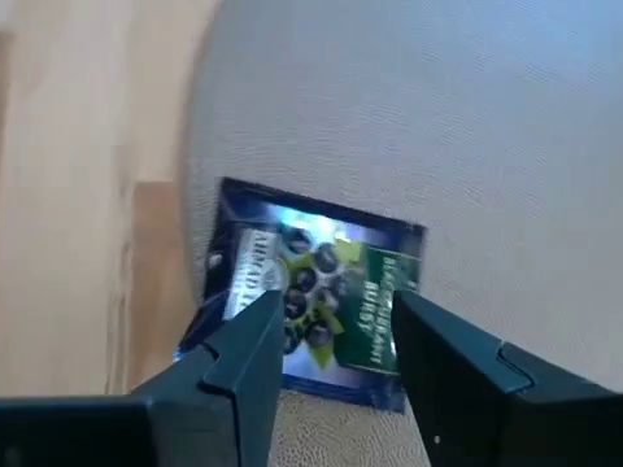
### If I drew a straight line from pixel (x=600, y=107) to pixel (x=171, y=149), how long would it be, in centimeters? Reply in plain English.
Going straight from pixel (x=600, y=107) to pixel (x=171, y=149) covers 17.8 cm.

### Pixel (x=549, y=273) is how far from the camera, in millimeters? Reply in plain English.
In camera coordinates, pixel (x=549, y=273) has a depth of 163 mm.

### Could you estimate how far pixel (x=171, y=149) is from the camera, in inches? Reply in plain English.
Pixel (x=171, y=149) has a depth from the camera of 5.9 in.

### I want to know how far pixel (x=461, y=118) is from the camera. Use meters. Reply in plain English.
The camera sees pixel (x=461, y=118) at a depth of 0.170 m.

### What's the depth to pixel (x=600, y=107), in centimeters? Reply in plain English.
Along the camera's viewing axis, pixel (x=600, y=107) is 18.1 cm out.

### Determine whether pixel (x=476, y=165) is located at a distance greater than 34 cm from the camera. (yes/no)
no

